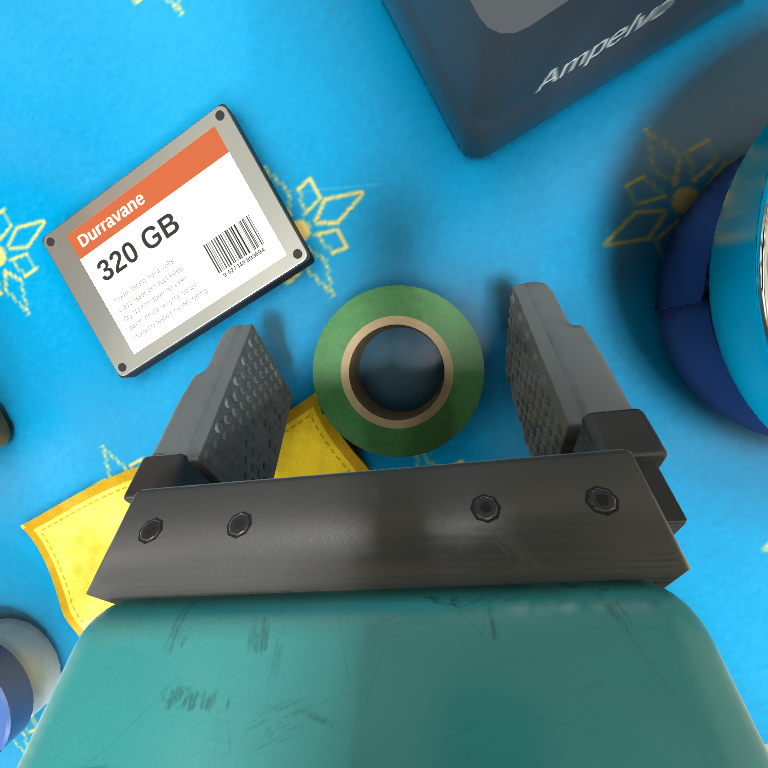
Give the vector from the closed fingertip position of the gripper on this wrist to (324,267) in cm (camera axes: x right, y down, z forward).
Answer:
(-2.5, -3.5, 2.2)

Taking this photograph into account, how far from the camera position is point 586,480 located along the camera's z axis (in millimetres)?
60

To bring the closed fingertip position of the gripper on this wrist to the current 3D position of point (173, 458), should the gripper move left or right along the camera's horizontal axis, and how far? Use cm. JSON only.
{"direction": "left", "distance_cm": 5.0}

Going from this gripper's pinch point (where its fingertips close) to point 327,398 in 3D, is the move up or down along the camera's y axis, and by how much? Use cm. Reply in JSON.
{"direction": "down", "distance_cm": 1.8}

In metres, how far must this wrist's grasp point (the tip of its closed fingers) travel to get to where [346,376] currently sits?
0.02

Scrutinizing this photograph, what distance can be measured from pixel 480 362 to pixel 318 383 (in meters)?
0.06

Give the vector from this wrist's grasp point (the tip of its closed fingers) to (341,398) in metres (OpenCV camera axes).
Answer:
(-0.017, 0.018, 0.006)

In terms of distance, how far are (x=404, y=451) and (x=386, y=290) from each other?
58 mm

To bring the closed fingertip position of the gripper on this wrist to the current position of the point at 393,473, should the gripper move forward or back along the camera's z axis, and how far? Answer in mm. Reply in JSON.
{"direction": "back", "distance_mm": 63}

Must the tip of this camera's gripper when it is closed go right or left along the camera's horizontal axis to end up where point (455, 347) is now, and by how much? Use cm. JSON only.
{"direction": "right", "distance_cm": 2.4}

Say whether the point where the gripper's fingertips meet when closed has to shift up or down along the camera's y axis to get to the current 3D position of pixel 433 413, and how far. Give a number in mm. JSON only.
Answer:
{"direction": "down", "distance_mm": 23}

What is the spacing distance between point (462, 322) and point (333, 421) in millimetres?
59

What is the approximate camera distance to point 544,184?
0.457ft

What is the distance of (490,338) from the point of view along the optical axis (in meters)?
0.15

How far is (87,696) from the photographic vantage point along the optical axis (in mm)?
52

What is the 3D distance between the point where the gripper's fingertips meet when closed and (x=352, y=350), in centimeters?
1.3

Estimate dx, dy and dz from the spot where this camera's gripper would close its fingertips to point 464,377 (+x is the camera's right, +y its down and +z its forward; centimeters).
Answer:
(2.8, 1.0, 0.0)

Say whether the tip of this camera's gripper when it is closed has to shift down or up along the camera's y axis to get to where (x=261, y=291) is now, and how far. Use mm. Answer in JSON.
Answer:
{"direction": "up", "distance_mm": 25}

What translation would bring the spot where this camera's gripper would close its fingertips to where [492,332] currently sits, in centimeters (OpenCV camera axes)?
(4.2, -0.8, 1.6)

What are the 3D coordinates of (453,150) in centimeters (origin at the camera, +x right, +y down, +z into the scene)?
(2.7, -9.0, 14.2)
